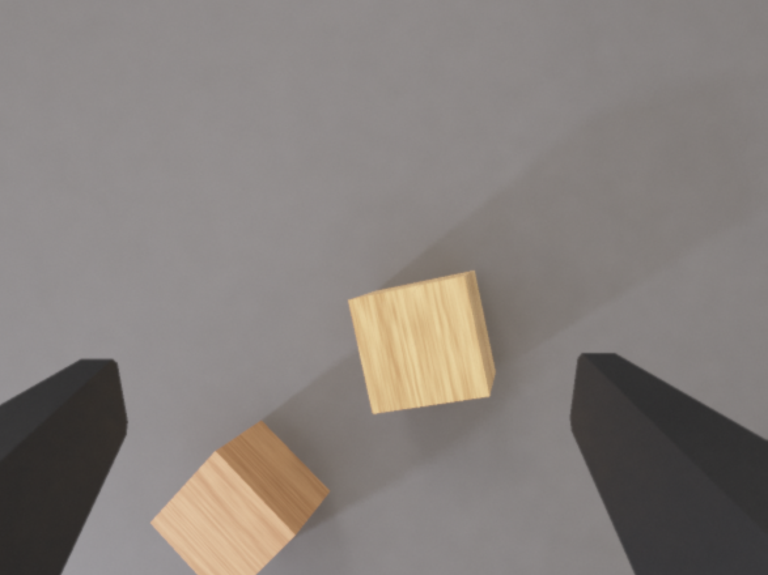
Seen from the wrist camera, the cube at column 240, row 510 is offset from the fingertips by 3.7 centimetres left.
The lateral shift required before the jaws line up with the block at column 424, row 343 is 2.3 centimetres right.
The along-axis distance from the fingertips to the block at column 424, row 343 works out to 6.5 centimetres.
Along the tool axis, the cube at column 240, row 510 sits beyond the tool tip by 6.2 centimetres.
